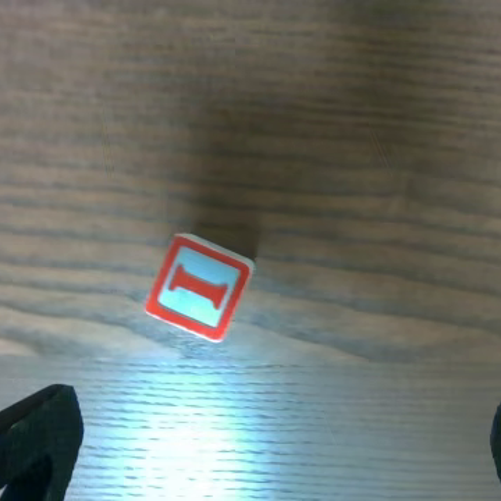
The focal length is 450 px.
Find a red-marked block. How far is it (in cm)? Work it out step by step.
Pixel: (203, 276)
Opposite edges: (182, 327), (217, 245)
Span in pixels = sqrt((217 - 182)**2 + (327 - 245)**2) = 89 px
True span ~ 3.1 cm
Distance from the camera = focal length * true span / span in pixels = 450 * 3.1 / 89 = 15.7 cm
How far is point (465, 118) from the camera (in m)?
0.188
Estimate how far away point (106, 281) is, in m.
0.184
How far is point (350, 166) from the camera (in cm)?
18.7
